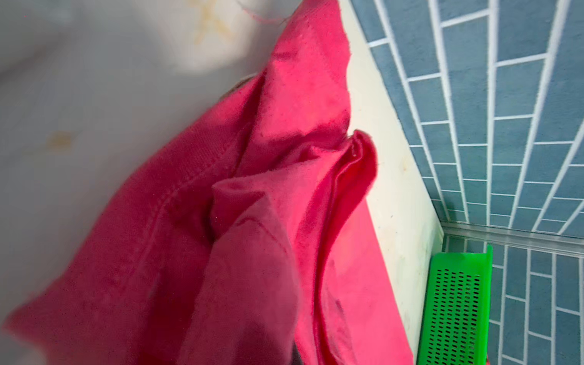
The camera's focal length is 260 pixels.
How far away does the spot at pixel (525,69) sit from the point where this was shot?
It's roughly 28.1 centimeters from the lens.
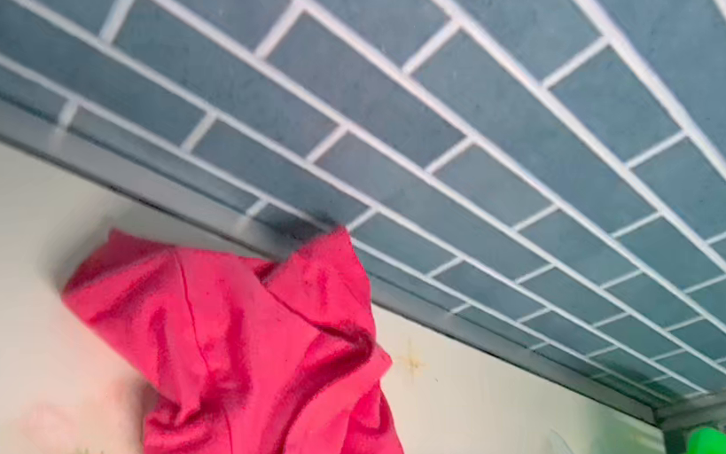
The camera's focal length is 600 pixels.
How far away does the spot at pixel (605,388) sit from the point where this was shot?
It's roughly 70.4 centimeters from the lens.
